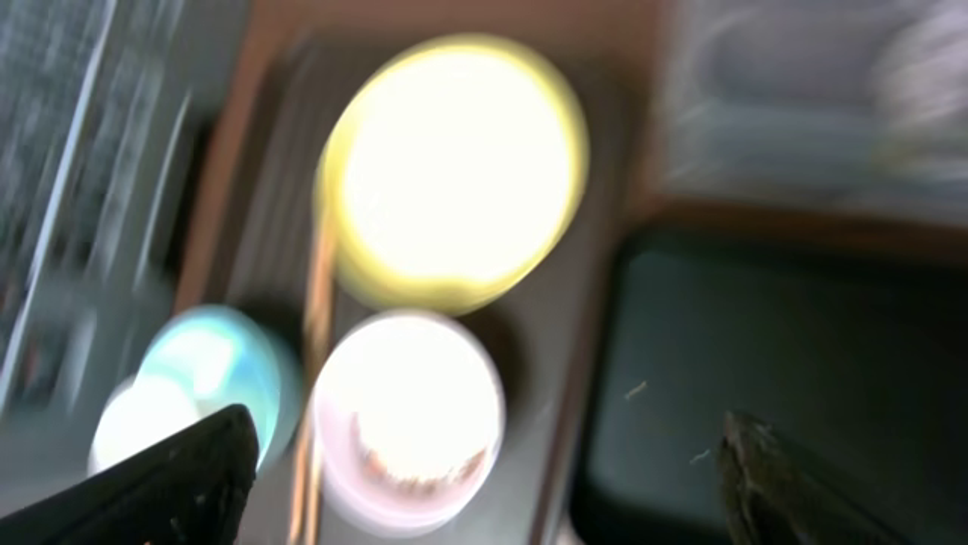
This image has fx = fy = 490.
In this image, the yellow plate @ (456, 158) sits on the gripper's left.
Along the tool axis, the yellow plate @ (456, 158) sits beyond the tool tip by 279 millimetres.
